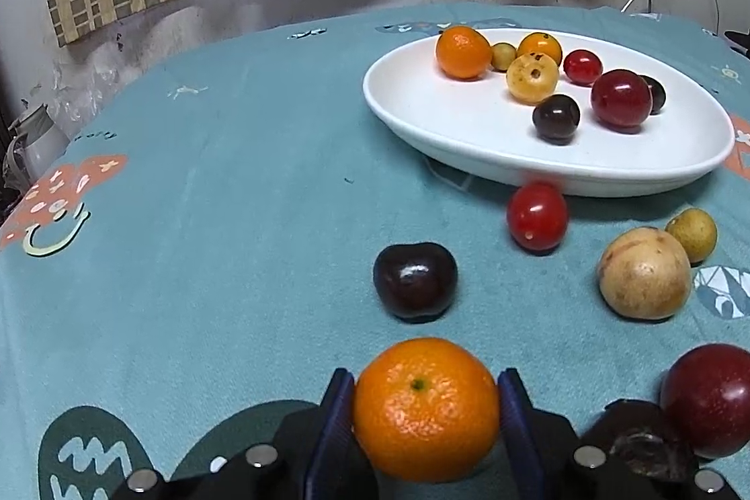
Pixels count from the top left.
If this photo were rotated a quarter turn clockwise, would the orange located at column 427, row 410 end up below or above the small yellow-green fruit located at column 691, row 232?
above
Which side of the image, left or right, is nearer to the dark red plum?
right
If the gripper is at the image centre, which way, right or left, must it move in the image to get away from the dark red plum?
left
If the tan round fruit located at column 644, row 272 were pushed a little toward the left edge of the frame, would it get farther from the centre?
no
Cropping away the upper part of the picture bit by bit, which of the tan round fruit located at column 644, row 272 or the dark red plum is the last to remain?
the dark red plum
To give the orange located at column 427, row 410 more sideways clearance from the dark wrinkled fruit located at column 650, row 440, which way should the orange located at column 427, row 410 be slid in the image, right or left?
left
